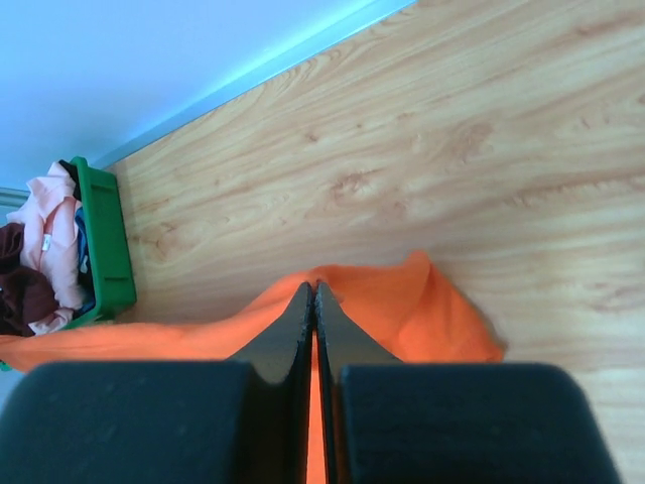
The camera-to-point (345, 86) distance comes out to 392 millimetres.
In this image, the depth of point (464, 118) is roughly 322 millimetres.
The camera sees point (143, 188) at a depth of 585 millimetres.
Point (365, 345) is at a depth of 88 millimetres.
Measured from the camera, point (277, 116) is 440 millimetres away.
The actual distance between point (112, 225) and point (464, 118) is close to 511 millimetres.
